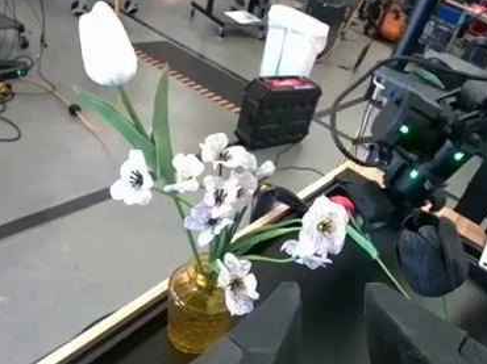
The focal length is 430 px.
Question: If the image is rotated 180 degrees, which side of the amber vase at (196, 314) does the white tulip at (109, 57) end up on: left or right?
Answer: Right.

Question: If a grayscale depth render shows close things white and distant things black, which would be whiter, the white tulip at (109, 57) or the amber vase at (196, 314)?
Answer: The white tulip.

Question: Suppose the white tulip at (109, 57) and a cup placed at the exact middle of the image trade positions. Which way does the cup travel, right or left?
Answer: Left.

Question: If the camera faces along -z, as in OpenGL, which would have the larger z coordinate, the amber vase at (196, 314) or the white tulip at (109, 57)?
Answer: The white tulip.

